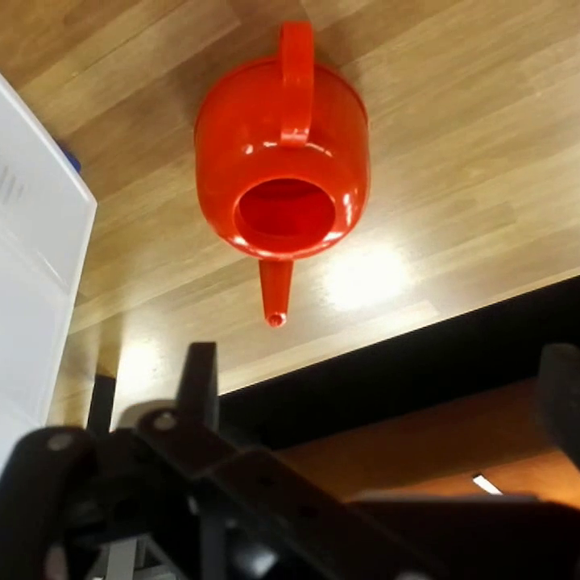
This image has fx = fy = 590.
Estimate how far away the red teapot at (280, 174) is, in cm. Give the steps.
Real size ≈ 11.3 cm
Opposite edges: (206, 219), (368, 123)
Size in pixels = √((368 − 206)² + (219 − 123)²) = 188 px
Distance = focal length × real size ÷ size in pixels = 590 × 11.3 ÷ 188 = 35.5 cm
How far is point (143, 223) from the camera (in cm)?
47.7
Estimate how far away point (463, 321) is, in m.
1.997
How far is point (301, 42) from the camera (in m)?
0.288
